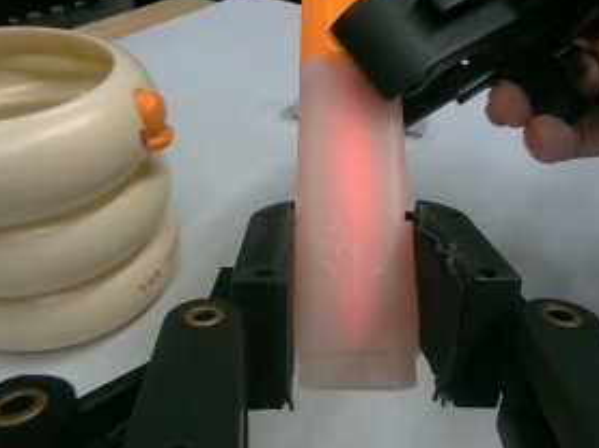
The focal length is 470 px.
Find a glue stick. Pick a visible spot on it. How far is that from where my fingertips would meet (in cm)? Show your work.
Where the fingertips would meet: pixel (350, 257), depth ≈ 11.4 cm
Glue stick: pixel (356, 306), depth ≈ 8.1 cm
Ahead = object depth − fingertip depth = 8.1 − 11.4 = -3.3 cm
Right of the fingertips ≈ -0.2 cm
Down from the fingertips ≈ 0.6 cm
Total distance = √(ahead² + right² + down²) = √((-3.3)² + (-0.2)² + 0.6²) = 3.4 cm
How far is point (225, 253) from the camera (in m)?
0.24
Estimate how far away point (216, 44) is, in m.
0.45
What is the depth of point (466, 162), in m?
0.32
